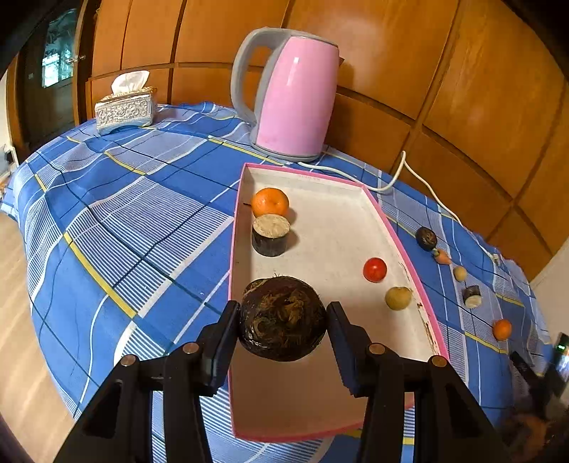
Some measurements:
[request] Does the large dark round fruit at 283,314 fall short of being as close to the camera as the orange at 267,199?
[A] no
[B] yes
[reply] A
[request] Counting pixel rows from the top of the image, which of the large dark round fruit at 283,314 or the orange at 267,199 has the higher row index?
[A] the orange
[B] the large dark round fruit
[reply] B
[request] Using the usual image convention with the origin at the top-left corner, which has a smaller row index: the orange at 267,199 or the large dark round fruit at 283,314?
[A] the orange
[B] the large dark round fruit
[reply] A
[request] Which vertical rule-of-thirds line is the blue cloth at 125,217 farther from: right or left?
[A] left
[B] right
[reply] B
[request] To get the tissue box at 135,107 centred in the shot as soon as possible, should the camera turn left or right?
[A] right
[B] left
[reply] B
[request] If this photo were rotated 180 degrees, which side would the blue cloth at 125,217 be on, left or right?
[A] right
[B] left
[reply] A
